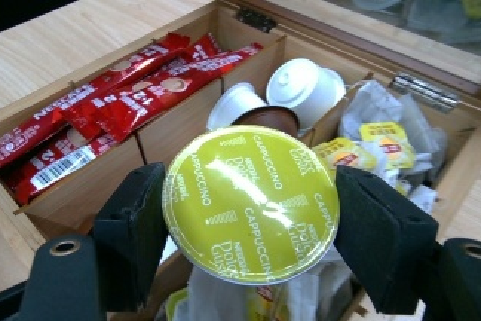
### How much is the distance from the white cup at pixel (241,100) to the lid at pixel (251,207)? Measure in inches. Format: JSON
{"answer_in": 6}

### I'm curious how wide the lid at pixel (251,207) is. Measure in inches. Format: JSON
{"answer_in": 2}

